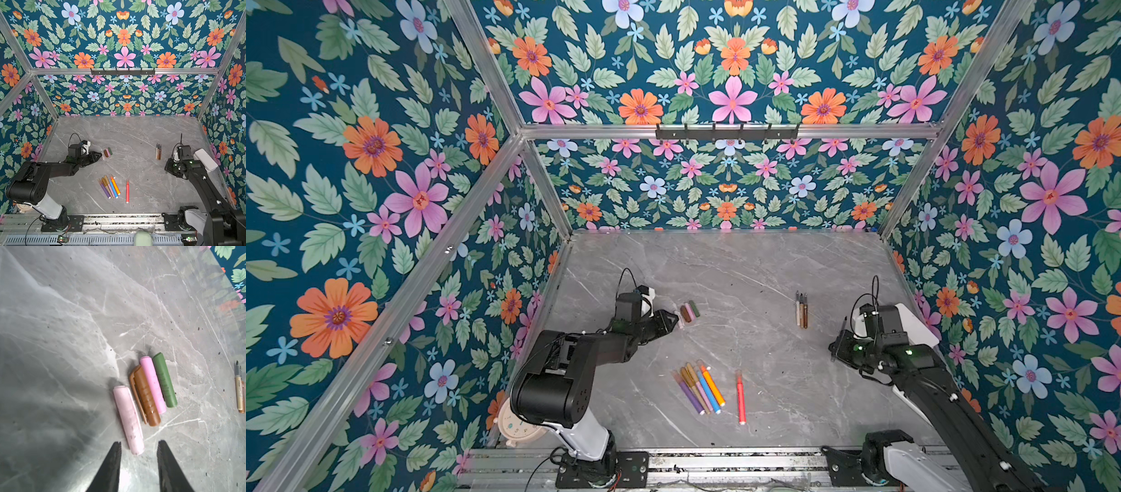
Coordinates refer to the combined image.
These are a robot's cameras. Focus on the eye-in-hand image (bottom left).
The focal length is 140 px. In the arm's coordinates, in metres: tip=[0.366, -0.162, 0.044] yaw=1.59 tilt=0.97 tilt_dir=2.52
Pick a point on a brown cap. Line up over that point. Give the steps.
Brown cap: at (146, 397)
Where the gripper would land: (114, 442)
Offset right in the image ≈ 0.026 m
Offset up in the image ≈ 0.036 m
Image right, in the arm's axes = (cos(yaw), sin(yaw)) = (cos(1.59), sin(1.59)) = (-0.019, 1.000)
Image up, in the arm's axes = (-sin(yaw), cos(yaw)) = (-1.000, -0.019)
Move = offset right × image right + offset up × image up = 0.026 × (-0.019, 1.000) + 0.036 × (-1.000, -0.019) = (-0.036, 0.025) m
Goal = tip + move = (0.366, -0.162) + (-0.036, 0.025) = (0.330, -0.137) m
Distance to move = √((-0.036)² + 0.025²) = 0.044 m
Lined up before the move (within 0.02 m)? 0.044 ≥ 0.02, so no
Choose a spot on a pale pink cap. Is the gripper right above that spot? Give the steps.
Pale pink cap: at (128, 418)
Where the gripper would land: (114, 442)
Offset right in the image ≈ 0.004 m
Offset up in the image ≈ 0.018 m
Image right, in the arm's axes = (cos(yaw), sin(yaw)) = (cos(1.59), sin(1.59)) = (-0.019, 1.000)
Image up, in the arm's axes = (-sin(yaw), cos(yaw)) = (-1.000, -0.019)
Move = offset right × image right + offset up × image up = 0.004 × (-0.019, 1.000) + 0.018 × (-1.000, -0.019) = (-0.018, 0.004) m
Goal = tip + move = (0.366, -0.162) + (-0.018, 0.004) = (0.348, -0.158) m
Distance to move = √((-0.018)² + 0.004²) = 0.018 m
Lined up (within 0.02 m)? 0.018 < 0.02, so yes
